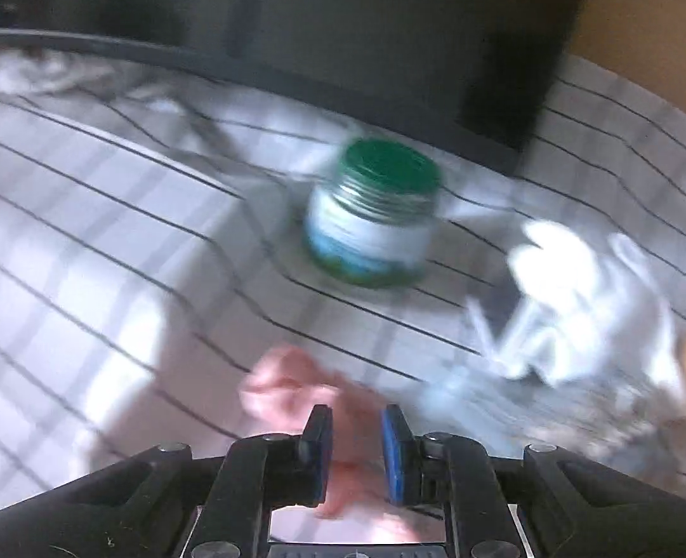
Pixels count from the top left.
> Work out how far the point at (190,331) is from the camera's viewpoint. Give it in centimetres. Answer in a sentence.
The point at (190,331) is at a depth of 23.5 centimetres.
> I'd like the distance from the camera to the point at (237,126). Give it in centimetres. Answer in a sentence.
The point at (237,126) lies at roughly 41.4 centimetres from the camera.
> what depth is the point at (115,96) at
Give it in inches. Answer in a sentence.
The point at (115,96) sits 15.7 inches from the camera.
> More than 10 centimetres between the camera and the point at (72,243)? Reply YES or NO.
YES
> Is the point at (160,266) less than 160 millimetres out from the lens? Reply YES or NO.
NO
